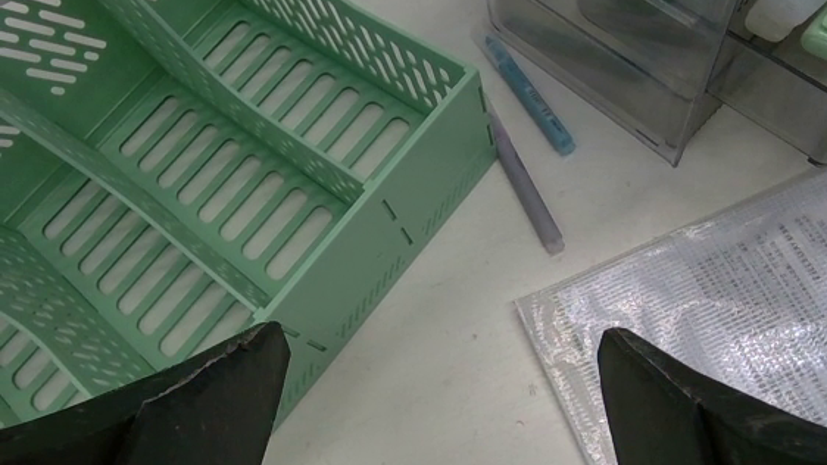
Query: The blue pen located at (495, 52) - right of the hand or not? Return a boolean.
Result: True
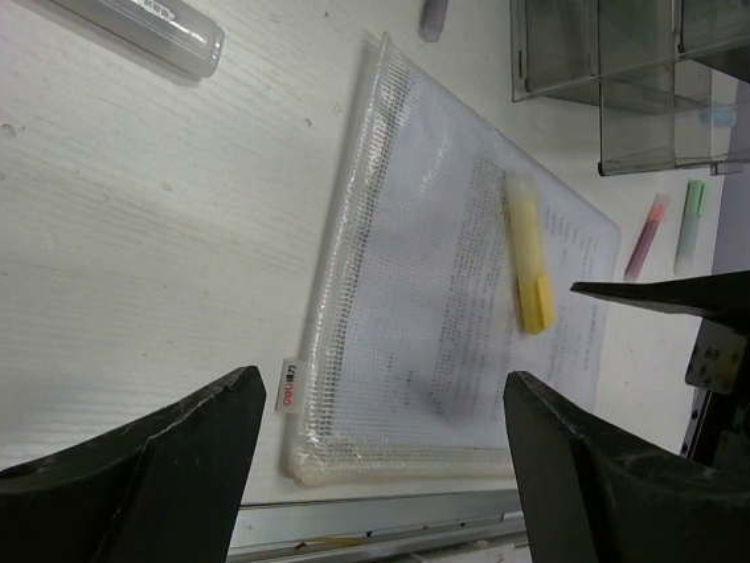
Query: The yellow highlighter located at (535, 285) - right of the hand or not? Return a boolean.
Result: True
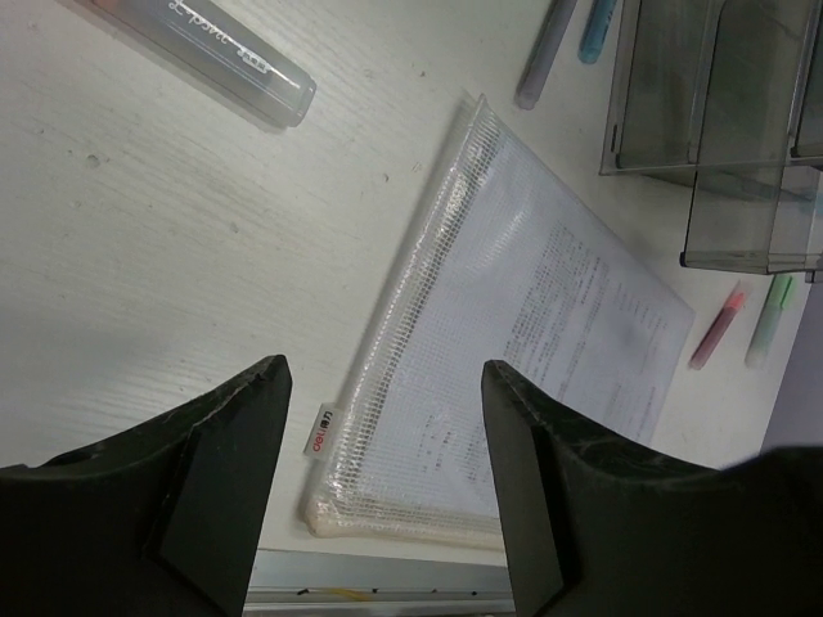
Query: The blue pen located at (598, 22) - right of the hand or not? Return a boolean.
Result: True
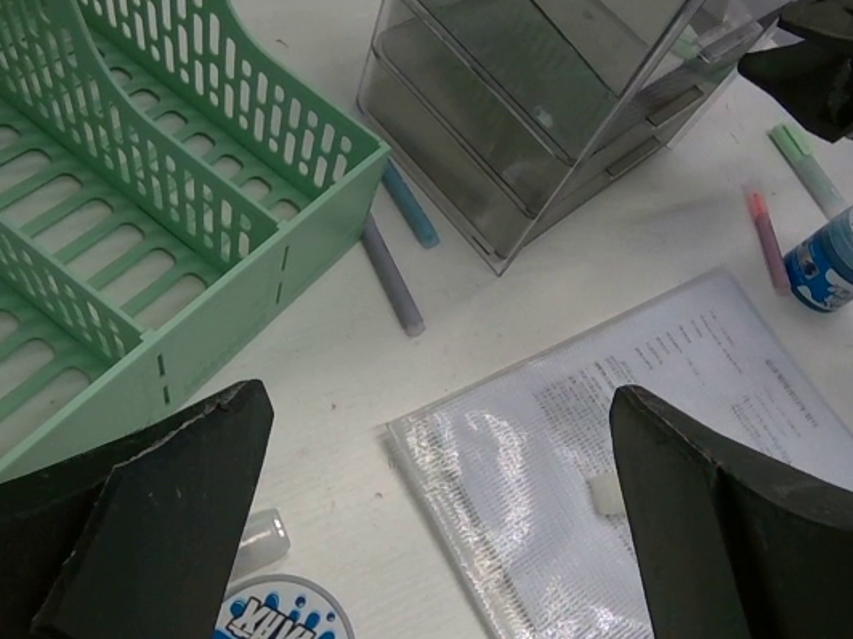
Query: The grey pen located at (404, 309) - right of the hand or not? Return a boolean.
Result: False
